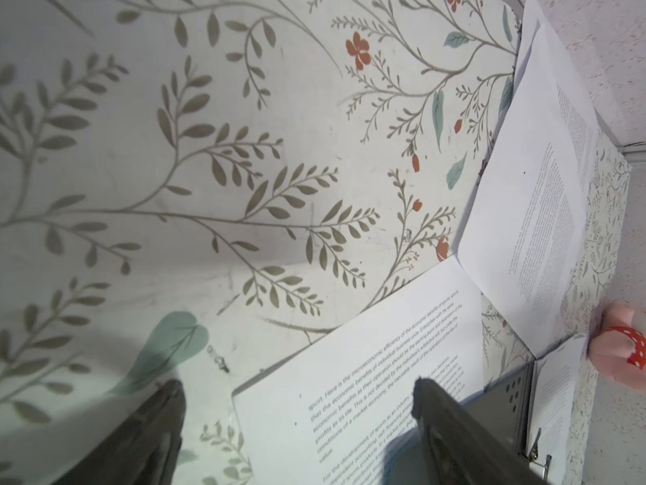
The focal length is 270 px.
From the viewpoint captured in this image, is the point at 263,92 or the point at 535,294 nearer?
the point at 263,92

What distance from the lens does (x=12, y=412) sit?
68 millimetres

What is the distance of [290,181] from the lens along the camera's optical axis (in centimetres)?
11.4

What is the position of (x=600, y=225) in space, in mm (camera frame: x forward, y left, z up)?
(496, -469, 27)

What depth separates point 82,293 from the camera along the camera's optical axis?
2.96 inches

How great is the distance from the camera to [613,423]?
2.234ft

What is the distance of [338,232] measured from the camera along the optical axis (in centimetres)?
13.3

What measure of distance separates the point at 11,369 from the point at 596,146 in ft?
2.014

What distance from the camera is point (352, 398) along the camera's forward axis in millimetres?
153

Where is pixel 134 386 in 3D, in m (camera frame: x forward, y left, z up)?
(0.086, 0.063, -0.045)

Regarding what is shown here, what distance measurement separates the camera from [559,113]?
0.300 m

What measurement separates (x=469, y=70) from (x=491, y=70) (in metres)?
0.033

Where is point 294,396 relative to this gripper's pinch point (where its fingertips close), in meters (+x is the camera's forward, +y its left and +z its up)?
(0.034, 0.006, -0.018)

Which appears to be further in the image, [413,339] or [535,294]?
[535,294]

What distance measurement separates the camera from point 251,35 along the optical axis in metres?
0.098

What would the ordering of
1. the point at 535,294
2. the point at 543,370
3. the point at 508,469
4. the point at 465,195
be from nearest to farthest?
1. the point at 508,469
2. the point at 465,195
3. the point at 535,294
4. the point at 543,370

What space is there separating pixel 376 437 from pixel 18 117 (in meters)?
0.208

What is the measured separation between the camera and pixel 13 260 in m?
0.065

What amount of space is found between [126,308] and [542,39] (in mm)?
360

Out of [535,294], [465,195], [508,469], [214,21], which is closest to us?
[508,469]

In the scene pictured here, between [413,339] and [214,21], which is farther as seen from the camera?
[413,339]

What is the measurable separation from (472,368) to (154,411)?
25.1cm

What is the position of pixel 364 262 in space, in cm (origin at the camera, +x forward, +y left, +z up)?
(14.7, -2.1, -1.0)

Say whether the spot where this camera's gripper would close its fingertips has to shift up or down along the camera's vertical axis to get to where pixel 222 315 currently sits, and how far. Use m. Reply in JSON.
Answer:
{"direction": "up", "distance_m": 0.024}

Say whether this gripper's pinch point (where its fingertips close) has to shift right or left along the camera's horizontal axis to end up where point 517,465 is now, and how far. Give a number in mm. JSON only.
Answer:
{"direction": "right", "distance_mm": 50}

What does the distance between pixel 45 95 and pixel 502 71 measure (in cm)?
27.6

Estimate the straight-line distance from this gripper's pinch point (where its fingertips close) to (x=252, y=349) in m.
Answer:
0.029
